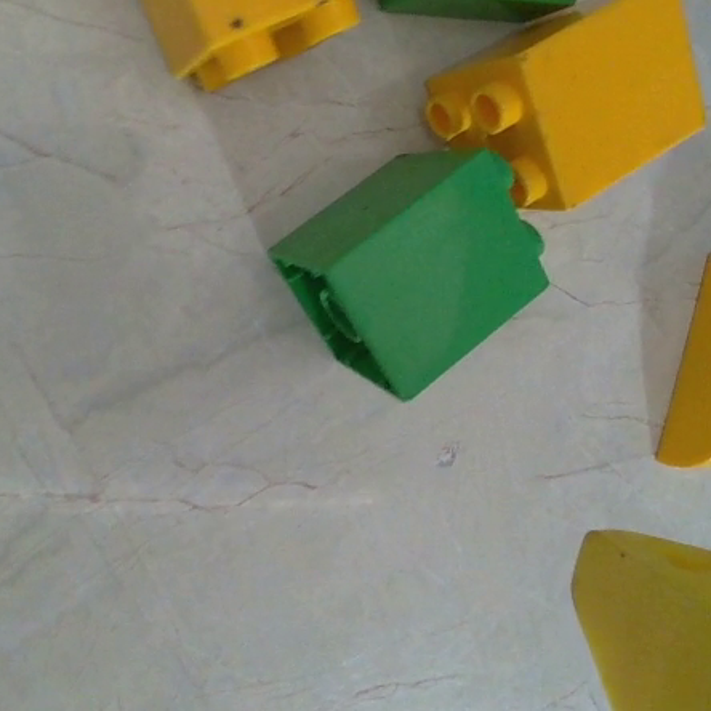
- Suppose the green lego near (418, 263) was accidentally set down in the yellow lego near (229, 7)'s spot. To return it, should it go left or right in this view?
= right
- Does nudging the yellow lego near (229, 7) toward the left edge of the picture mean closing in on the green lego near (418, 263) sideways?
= no
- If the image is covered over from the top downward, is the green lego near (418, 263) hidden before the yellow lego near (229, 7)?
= no
